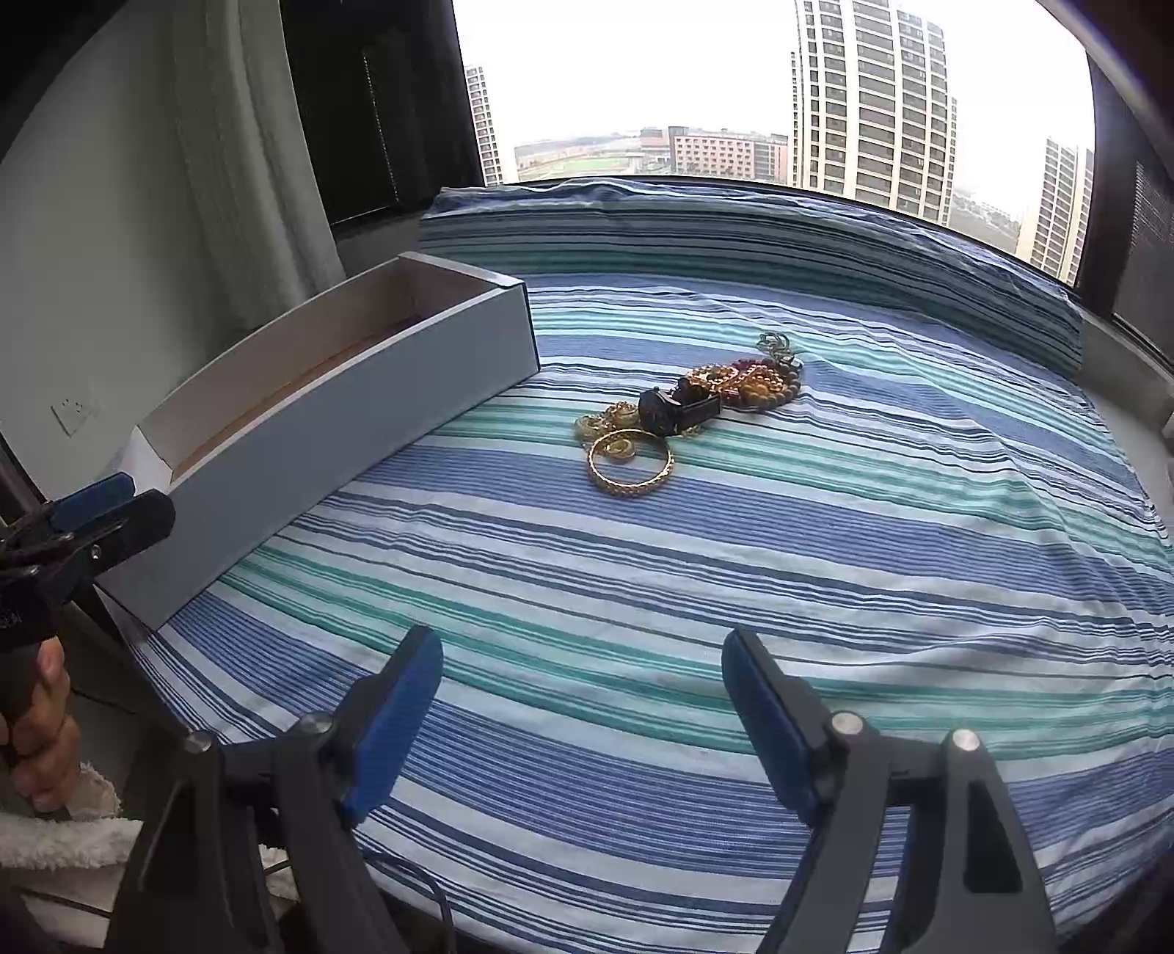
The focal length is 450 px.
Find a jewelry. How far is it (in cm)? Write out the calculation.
Location: (629, 435)
Endpoints: (587, 462), (673, 462)
Span in pixels = 673 - 587 = 86 px
Physical span ≈ 6.7 cm
Distance = focal length · physical span / span in pixels = 450 · 6.7 / 86 = 35.1 cm
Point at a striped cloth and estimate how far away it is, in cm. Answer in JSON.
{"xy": [748, 233], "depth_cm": 53.3}
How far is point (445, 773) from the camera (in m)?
0.205
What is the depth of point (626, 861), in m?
0.167
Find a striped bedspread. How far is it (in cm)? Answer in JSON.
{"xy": [939, 538], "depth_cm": 26.0}
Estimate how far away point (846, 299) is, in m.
0.529
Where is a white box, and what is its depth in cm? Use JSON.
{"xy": [381, 359], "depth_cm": 32.8}
